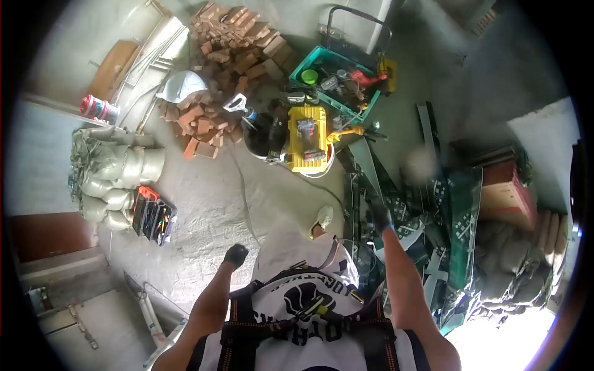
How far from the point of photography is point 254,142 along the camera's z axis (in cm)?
122.5

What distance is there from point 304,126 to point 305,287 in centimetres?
78.5

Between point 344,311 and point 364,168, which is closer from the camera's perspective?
point 344,311

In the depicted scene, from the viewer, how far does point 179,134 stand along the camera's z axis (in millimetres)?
1529

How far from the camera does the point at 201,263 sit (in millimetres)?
1515

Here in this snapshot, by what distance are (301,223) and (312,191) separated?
0.260 metres

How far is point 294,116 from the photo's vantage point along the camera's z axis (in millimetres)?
991

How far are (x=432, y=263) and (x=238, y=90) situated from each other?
2.058 m

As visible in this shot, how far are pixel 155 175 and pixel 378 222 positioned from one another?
2.042 m

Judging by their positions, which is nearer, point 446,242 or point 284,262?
point 284,262

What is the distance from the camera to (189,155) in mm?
1548

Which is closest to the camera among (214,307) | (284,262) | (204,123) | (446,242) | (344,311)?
(344,311)

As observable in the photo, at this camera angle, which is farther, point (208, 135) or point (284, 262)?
point (208, 135)

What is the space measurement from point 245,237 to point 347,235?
81.4 cm

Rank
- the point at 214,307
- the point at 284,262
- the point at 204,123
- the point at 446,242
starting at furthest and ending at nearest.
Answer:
the point at 204,123 > the point at 446,242 > the point at 284,262 > the point at 214,307

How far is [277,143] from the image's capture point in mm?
1095

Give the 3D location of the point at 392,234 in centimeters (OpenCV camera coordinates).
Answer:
(32.1, 15.4, 54.6)

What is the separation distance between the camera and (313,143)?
3.157ft

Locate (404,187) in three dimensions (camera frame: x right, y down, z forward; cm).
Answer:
(85.9, -0.1, 130.3)

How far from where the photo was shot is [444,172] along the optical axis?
1066 millimetres

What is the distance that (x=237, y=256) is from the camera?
671 millimetres

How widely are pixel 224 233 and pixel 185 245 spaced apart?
1.569 feet

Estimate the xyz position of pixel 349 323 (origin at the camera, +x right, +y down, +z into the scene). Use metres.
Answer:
(0.080, 0.199, 0.216)
